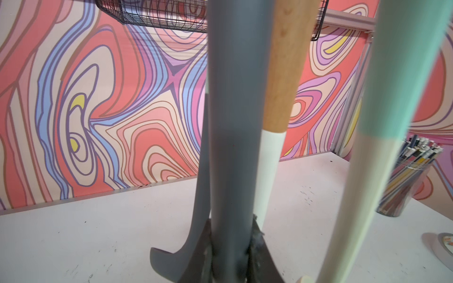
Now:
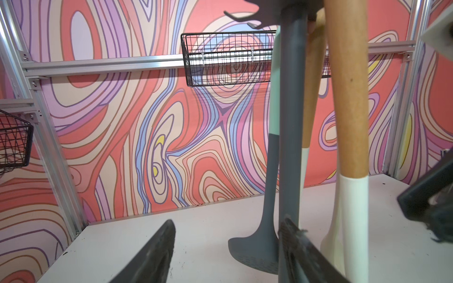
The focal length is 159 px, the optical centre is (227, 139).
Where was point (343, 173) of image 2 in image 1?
moved
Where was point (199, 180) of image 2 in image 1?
[142, 157]
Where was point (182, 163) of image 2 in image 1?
[117, 136]
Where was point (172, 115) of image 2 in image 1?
[95, 66]
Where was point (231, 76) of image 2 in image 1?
[185, 19]
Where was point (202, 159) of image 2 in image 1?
[145, 131]
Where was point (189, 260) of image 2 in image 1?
[117, 260]
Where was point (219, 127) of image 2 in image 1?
[169, 91]
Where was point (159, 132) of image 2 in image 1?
[75, 89]
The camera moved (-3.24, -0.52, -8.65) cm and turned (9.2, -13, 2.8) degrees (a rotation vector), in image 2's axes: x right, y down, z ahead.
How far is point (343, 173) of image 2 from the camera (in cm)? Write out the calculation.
Same point in image 1: it moved, so can't triangulate
Depth ≈ 10.3 cm
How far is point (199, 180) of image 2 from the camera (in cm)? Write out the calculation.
Same point in image 1: (142, 157)
Lens distortion: small
Without the rotation = (142, 157) rotated by (-9.2, 13, -2.8) degrees = (184, 184)
Shift in x = 184 - 199 = -15 px
Pixels from centre = 184 - 227 = -43 px
Depth = (focal length × move right - pixels from centre × move ahead) / shift = (159 × (-3.24) - (-43) × (-8.65)) / (-15) = (-515.16 - 371.95) / (-15) = -887.11 / (-15) = 59.1 cm
